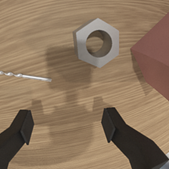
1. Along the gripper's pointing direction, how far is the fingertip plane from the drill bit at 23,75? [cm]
Approximately 3.0 cm
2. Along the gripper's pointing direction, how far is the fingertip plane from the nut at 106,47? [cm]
Approximately 2.9 cm
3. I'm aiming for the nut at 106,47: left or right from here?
Right
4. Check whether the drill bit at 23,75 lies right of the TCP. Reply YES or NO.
NO
